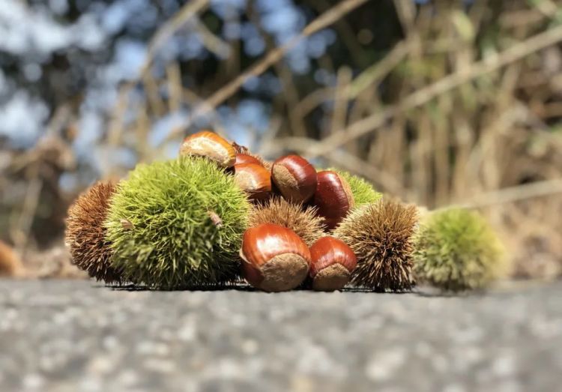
Q: For the log: distance between the chestnut located at (274, 258) and the chestnut pile located at (270, 227), in mm? Say it as you would aloud.
A: Seventeen millimetres
Q: I need the actual distance from pixel (448, 255) to the green husk located at (177, 225), not the on-screen one. Give it in mm. Say it as you would aloud.
A: One hundred seventeen millimetres
Q: What is the Euclidean distance between pixel (369, 240) and pixel (269, 220), in mm? Say it as you would aloud.
A: Forty-eight millimetres
Q: what is distance of the green husk located at (177, 225) to the camera
Give it in mm. Say it as you would aloud.
A: Three hundred seventy-one millimetres
Q: In this photo, does the chestnut located at (274, 258) lie less than 500 millimetres from the point the shot was taken from? Write 1 for yes and 0 for no.
A: 1
Q: From where this photo was taken, how far away is the chestnut pile located at (270, 227), in mm? Say it as you would aloud.
A: Three hundred eighty-two millimetres
Q: Distance of pixel (369, 240) from camera < 200 millimetres? Write 1 for yes and 0 for no.
A: 0
